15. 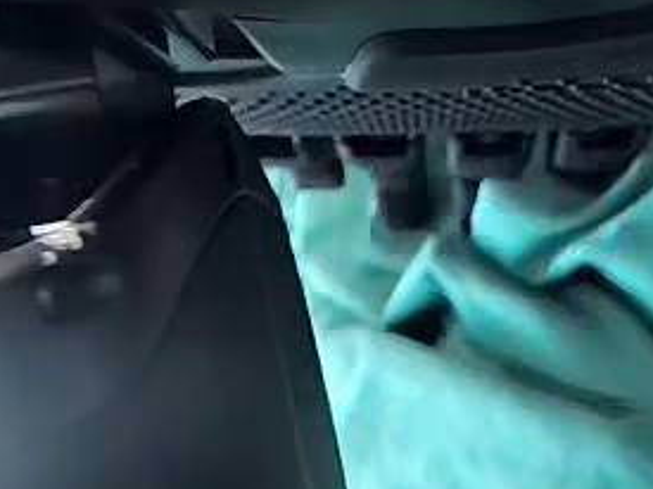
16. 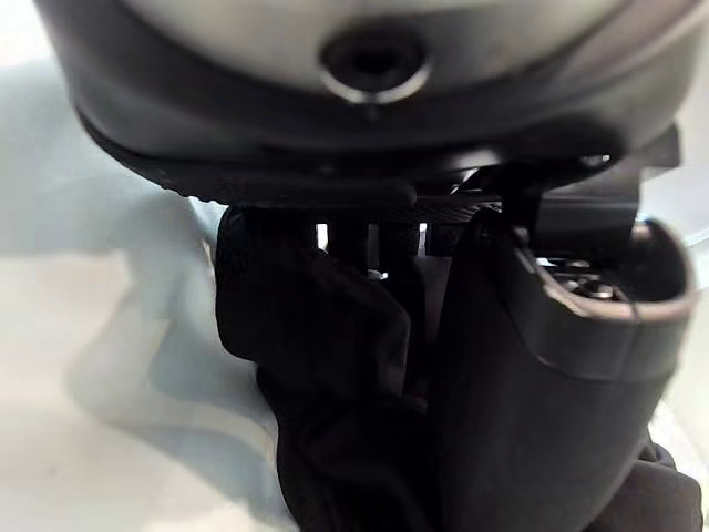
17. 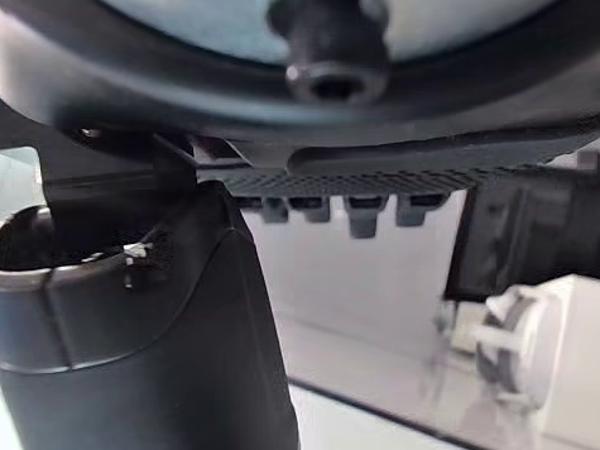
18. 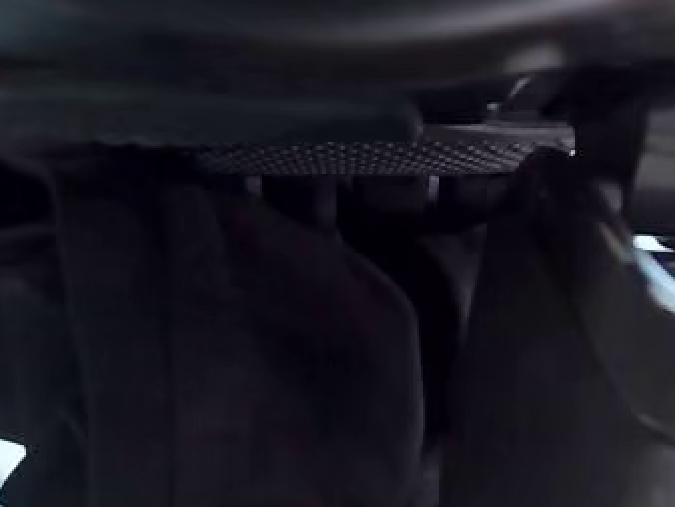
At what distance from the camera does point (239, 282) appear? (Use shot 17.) About 0.065 meters
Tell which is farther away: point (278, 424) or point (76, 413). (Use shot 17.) Point (278, 424)
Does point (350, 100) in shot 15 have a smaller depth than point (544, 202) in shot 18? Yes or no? No
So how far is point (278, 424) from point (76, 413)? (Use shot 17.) About 0.039 meters
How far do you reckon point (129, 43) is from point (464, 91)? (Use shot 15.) About 0.036 meters
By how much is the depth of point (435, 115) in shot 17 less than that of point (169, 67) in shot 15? 0.026 meters
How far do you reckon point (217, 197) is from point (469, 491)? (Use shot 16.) About 0.077 meters
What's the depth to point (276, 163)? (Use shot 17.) About 0.071 meters
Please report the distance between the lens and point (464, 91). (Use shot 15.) About 0.080 meters
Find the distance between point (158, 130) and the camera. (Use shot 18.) About 0.064 meters
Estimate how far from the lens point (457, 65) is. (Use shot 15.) About 0.068 meters
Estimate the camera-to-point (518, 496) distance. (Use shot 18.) About 0.064 meters
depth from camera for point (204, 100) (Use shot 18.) About 0.059 meters
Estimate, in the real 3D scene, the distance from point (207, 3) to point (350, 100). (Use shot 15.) About 0.028 meters
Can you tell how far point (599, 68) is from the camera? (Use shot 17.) About 0.048 meters
